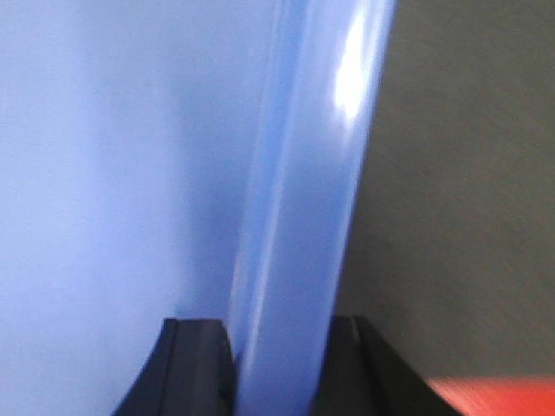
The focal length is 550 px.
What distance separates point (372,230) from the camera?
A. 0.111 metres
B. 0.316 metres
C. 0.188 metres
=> B
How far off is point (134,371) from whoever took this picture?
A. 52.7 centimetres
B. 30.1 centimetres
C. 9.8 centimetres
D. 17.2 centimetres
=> D
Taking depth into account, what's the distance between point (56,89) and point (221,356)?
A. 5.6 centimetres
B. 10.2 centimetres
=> B
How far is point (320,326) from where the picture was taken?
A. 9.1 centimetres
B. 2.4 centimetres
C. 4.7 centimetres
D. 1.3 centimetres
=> A
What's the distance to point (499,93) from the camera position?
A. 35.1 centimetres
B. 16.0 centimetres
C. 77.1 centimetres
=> A
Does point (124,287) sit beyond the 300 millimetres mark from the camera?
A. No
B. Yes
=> A
